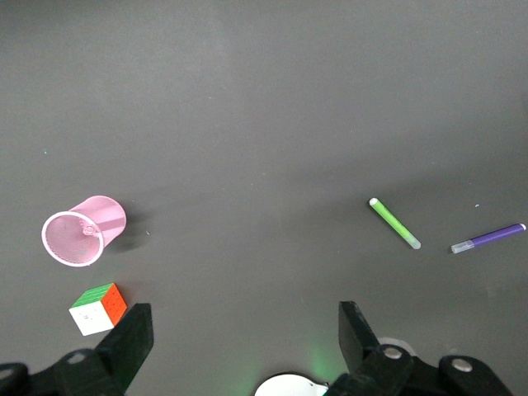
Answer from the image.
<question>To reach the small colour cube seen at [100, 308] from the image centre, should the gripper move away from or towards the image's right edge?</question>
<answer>away from</answer>
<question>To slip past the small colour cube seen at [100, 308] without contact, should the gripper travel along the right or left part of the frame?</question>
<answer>right</answer>
